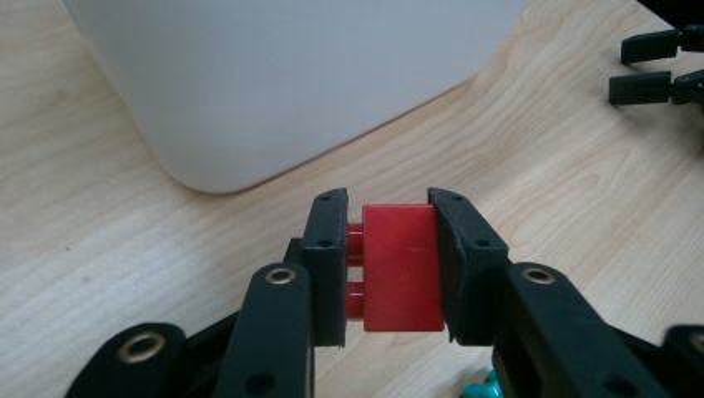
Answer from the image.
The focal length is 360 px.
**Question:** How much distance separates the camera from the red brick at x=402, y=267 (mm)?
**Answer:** 95 mm

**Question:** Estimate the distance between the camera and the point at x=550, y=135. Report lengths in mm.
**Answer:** 275 mm

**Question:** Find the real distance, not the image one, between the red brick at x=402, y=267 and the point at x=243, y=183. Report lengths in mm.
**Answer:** 117 mm

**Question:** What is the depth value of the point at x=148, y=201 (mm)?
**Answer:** 188 mm

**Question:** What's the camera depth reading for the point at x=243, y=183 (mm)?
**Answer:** 185 mm

